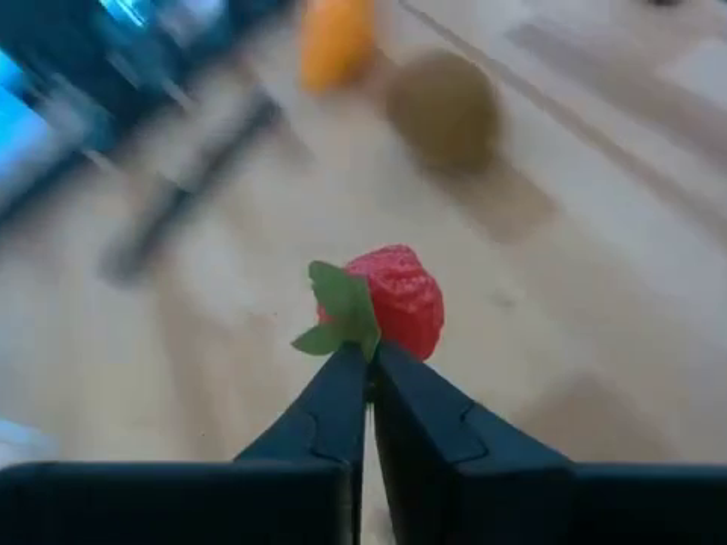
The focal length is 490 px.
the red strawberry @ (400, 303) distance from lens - 0.118m
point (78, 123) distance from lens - 0.495m
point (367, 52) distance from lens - 0.388m
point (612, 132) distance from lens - 0.270m
